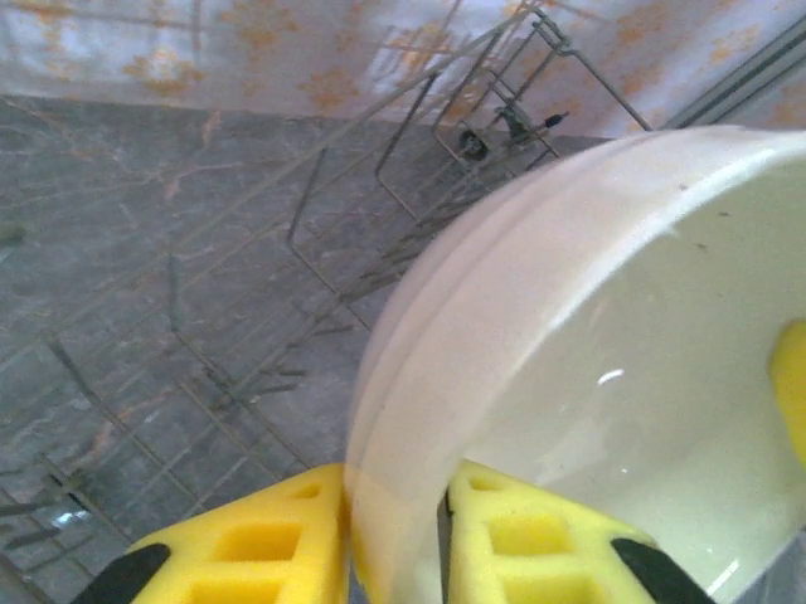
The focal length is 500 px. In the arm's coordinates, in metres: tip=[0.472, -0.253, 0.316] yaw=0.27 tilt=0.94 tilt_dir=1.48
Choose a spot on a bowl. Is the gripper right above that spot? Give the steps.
Bowl: at (605, 352)
Going straight down, the gripper lands at: (226, 508)
Gap right in the image ~ 0.049 m
Gap up in the image ~ 0.030 m
Image right, in the arm's axes = (cos(yaw), sin(yaw)) = (cos(0.27), sin(0.27)) = (0.964, 0.267)
Image up, in the arm's axes = (-sin(yaw), cos(yaw)) = (-0.267, 0.964)
Move = gap right * image right + gap up * image up = 0.049 * (0.964, 0.267) + 0.030 * (-0.267, 0.964) = (0.039, 0.042) m
New position = tip + move = (0.472, -0.253) + (0.039, 0.042) = (0.511, -0.211) m
Distance to move = sqrt(0.039**2 + 0.042**2) = 0.057 m
Lined up (within 0.02 m)? 0.057 >= 0.02, so no
